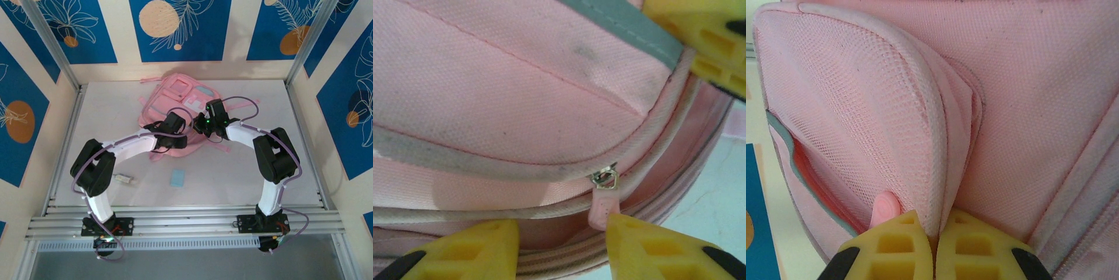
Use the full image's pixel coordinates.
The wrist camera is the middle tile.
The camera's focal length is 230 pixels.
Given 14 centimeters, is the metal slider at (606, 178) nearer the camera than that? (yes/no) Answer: yes
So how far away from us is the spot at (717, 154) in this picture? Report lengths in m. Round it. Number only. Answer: 0.19
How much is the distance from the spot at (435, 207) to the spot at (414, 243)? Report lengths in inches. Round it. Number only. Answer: 1
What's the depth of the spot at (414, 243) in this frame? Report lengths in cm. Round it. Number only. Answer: 9
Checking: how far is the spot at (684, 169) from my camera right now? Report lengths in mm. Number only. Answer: 118
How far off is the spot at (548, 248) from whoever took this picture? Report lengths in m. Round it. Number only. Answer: 0.10
